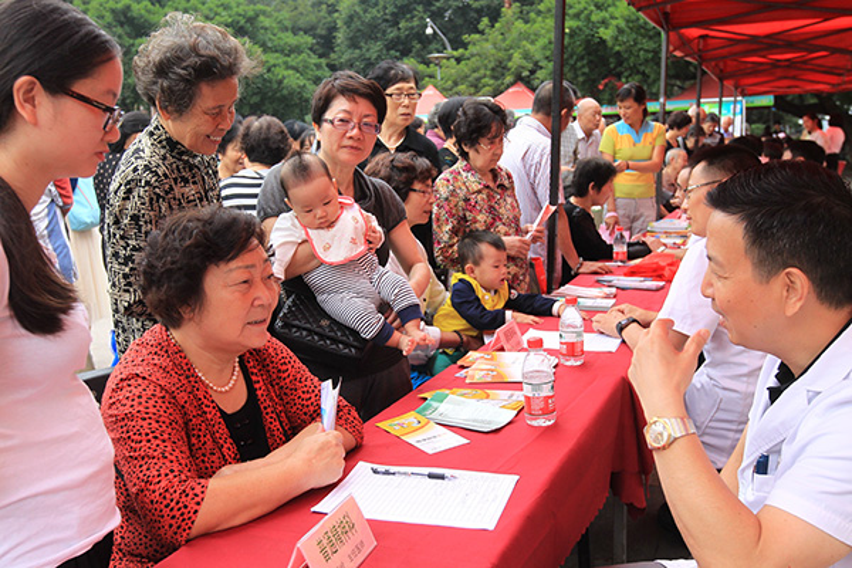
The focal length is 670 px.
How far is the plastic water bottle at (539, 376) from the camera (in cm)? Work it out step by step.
Edge pixels: (536, 336), (540, 426)
True size ~ 26.2 cm
Size in the image = sqrt((540 - 536)**2 + (426 - 336)**2) = 90 px
Depth = focal length * true size / size in the image = 670 * 26.2 / 90 = 195.0 cm
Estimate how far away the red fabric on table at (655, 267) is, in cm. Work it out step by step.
Edge pixels: (627, 267), (674, 274)
True size ~ 30.9 cm
Size in the image = sqrt((674 - 627)**2 + (274 - 267)**2) = 48 px
Depth = focal length * true size / size in the image = 670 * 30.9 / 48 = 431.3 cm
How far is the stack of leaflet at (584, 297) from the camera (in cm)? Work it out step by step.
Edge pixels: (551, 295), (616, 300)
True size ~ 36.1 cm
Size in the image = sqrt((616 - 551)**2 + (300 - 295)**2) = 65 px
Depth = focal length * true size / size in the image = 670 * 36.1 / 65 = 372.1 cm
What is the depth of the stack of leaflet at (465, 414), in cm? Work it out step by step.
Edge pixels: (422, 404), (511, 421)
True size ~ 27.9 cm
Size in the image = sqrt((511 - 422)**2 + (421 - 404)**2) = 91 px
Depth = focal length * true size / size in the image = 670 * 27.9 / 91 = 205.4 cm
